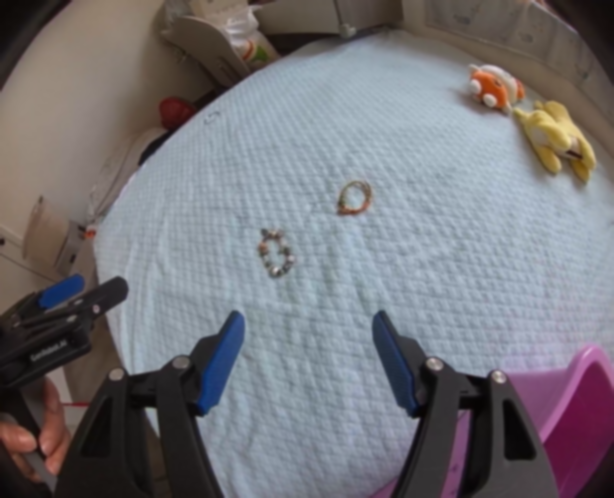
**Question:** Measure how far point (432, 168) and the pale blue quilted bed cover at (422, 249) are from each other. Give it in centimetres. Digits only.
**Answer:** 16.0

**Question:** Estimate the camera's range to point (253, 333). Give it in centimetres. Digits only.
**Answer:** 32.6

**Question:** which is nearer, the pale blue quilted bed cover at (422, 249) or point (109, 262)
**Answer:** pale blue quilted bed cover at (422, 249)

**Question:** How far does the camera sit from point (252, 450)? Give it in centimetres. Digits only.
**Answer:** 26.1

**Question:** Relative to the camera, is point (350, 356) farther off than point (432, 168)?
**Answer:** No.

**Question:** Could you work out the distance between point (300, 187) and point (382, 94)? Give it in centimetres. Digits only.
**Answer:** 33.7

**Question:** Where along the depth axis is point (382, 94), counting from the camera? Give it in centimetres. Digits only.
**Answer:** 44.3

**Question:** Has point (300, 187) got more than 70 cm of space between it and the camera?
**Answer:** No.

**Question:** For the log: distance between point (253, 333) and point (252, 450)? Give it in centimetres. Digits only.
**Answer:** 18.9

